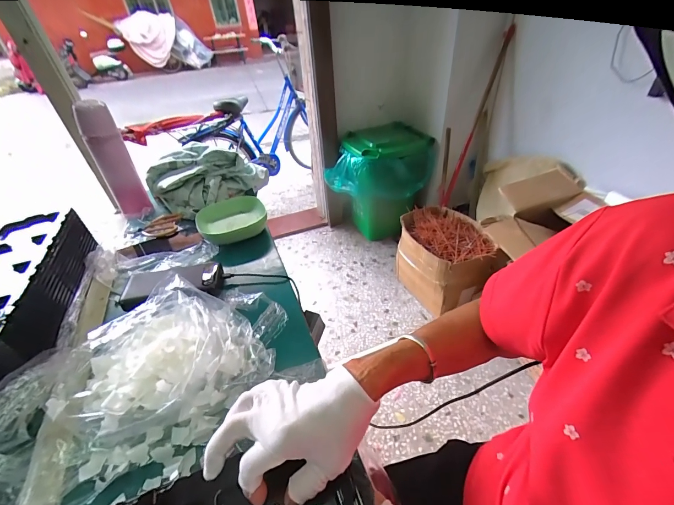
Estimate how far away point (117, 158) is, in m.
0.636
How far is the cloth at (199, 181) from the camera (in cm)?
77.3
